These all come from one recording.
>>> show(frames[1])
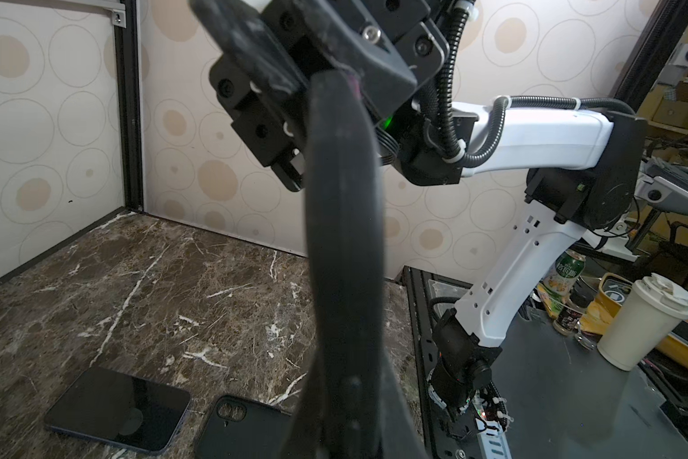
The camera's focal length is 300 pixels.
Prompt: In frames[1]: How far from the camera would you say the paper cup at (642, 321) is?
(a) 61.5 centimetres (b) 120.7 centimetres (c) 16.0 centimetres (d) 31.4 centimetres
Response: a

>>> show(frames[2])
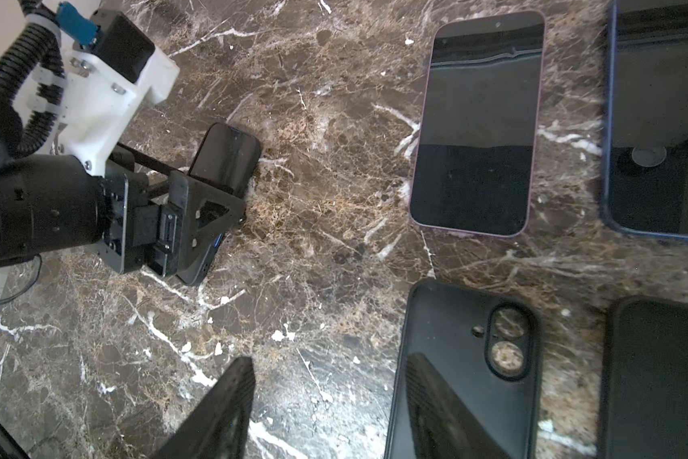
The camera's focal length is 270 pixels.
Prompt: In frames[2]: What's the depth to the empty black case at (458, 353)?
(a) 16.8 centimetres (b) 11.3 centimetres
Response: a

